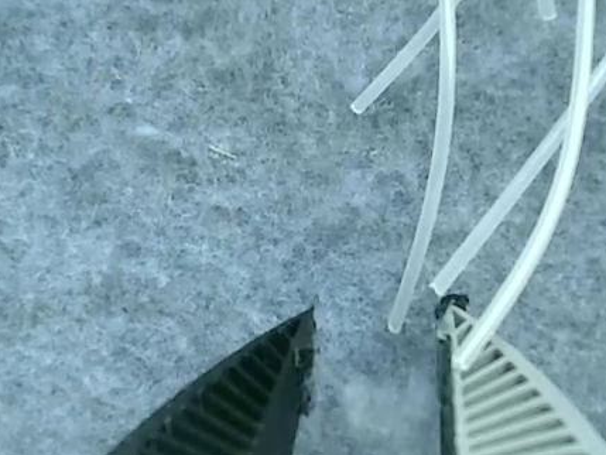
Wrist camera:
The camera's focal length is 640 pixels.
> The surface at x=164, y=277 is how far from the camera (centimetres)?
14.0 centimetres
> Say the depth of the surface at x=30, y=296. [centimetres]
14.5 centimetres
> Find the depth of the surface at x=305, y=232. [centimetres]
13.5 centimetres
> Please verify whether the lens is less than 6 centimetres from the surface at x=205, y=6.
No
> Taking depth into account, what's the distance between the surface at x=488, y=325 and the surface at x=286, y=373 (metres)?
0.040 metres
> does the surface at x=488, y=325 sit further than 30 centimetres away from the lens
No
